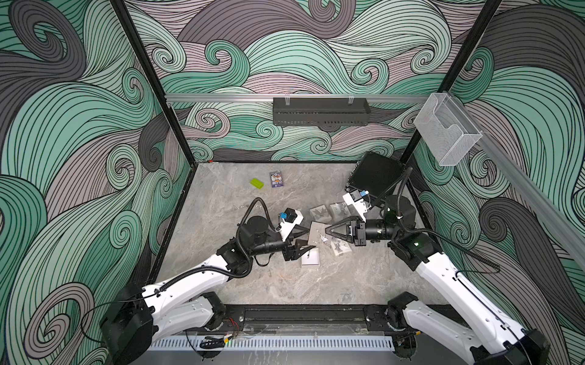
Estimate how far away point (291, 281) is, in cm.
83.3
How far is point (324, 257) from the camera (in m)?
0.891
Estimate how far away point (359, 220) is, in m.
0.605
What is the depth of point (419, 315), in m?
0.592
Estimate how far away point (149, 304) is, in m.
0.422
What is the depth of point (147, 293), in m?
0.435
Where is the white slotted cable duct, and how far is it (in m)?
(372, 342), 0.713 m
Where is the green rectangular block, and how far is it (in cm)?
(255, 182), 112.5 cm
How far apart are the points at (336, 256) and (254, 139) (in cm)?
70.3
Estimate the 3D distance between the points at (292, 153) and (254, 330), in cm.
83.3
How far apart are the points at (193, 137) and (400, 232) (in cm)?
104.5
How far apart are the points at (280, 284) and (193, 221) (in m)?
0.481
